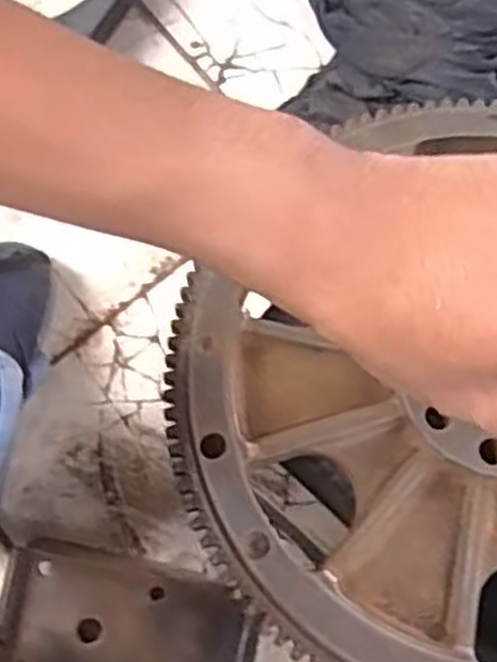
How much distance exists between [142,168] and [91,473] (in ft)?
1.736

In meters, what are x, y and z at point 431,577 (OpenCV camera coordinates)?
(0.084, 0.113, 0.383)

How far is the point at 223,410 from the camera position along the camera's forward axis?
15.66 inches

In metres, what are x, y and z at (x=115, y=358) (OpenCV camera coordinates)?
(-0.116, 0.024, 0.728)

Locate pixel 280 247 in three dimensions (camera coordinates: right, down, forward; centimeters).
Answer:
(0.8, -2.2, 21.6)

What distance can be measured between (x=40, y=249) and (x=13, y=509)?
22.2cm

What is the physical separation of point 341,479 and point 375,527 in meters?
0.039

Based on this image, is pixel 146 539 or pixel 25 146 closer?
pixel 25 146

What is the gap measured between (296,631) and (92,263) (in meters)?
0.452

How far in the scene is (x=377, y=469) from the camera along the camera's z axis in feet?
1.317

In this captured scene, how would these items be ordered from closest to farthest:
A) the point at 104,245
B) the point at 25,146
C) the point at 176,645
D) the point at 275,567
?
the point at 25,146 → the point at 275,567 → the point at 176,645 → the point at 104,245

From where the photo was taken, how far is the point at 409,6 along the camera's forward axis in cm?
81.0

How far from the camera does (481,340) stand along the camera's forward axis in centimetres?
21.7

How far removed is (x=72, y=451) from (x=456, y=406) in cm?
51.5

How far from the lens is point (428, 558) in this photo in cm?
38.6

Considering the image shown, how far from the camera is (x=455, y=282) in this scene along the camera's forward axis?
214mm

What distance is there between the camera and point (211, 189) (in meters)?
0.210

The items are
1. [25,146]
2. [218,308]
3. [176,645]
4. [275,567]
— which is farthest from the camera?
[176,645]

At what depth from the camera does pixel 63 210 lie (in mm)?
224

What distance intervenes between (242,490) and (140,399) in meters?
0.347

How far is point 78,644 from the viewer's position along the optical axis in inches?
25.71

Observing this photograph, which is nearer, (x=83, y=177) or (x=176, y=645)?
(x=83, y=177)

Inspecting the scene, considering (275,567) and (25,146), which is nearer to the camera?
(25,146)
